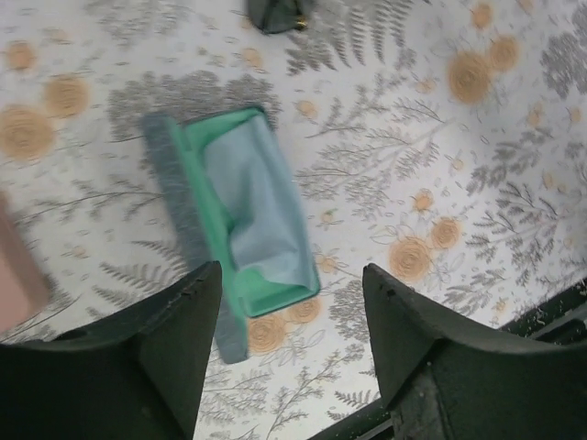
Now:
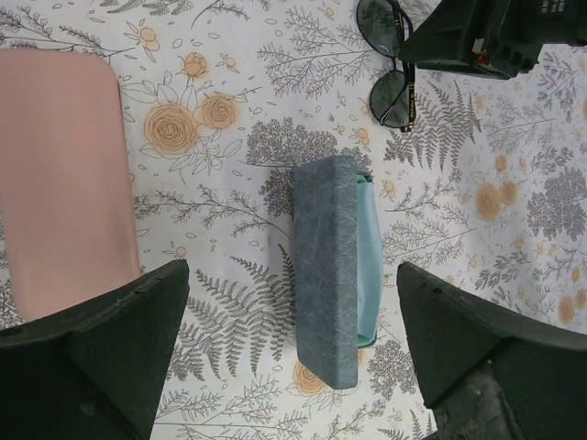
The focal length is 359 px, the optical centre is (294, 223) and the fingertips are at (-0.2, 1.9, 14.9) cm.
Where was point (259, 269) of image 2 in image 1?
[167, 246]
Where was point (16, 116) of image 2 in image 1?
out of view
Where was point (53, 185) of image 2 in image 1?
out of view
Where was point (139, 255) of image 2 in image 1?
[39, 265]
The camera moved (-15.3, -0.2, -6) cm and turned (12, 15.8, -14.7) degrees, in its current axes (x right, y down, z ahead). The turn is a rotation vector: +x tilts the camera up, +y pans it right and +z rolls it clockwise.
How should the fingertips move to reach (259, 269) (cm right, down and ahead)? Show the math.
Same point in image 1: (167, 246)
Lens distortion: small
Without the rotation = (167, 246) rotated by (-12, -15.8, 14.7) degrees = (22, 279)
Parallax in x = 22 - 259 = -237 px
Pixels from centre = 22 - 294 = -272 px
Depth = (focal length · move right - pixels from centre · move ahead) / parallax = (359 · (-15.3) - (-272) · (-6)) / (-237) = (-5492.7 - 1632) / (-237) = -7124.7 / (-237) = 30.1 cm
Right of the camera = (x - centre x) · depth / focal length = (259 - 294) · 30.1 / 359 = -2.9 cm
Down from the camera = (y - centre y) · depth / focal length = (269 - 223) · 30.1 / 359 = 3.9 cm
Offset = (right, down, depth) - fingertips = (-2.9, 3.9, 30.1) - (-0.2, 1.9, 14.9) = (-2.7, 2.0, 15.2) cm
If I closed now, would that point be between the fingertips? no
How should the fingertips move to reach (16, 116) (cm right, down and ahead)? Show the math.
Same point in image 1: out of view, so can't triangulate
Depth ≈ 20.4 cm
Right of the camera ≈ -16.0 cm
Down from the camera ≈ -6.1 cm
Offset = (right, down, depth) - fingertips = (-16.0, -6.1, 20.4) - (-0.2, 1.9, 14.9) = (-15.8, -8.0, 5.5) cm
If I closed now, would that point be between the fingertips? no
